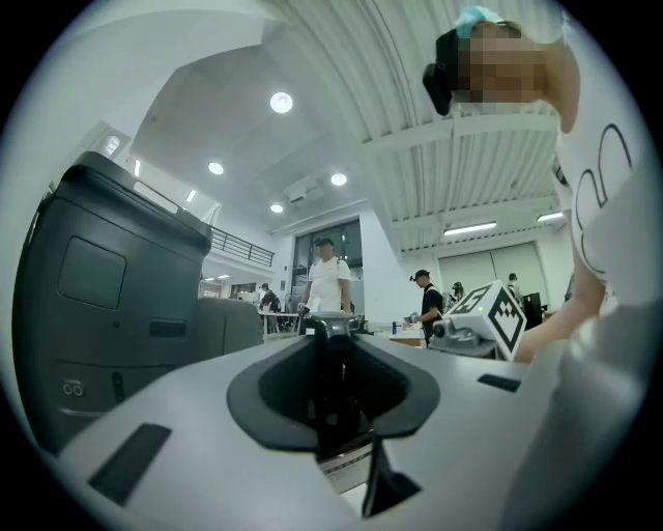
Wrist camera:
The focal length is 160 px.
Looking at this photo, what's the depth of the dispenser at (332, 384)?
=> That's 0.09 metres.
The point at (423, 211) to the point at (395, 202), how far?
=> Estimated: 0.68 metres.
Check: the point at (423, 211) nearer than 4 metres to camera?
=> yes
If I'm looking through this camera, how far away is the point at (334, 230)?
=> I'd estimate 6.37 metres.
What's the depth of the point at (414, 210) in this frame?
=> That's 2.68 metres.
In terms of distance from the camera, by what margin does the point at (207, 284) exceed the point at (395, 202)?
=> by 2.09 metres
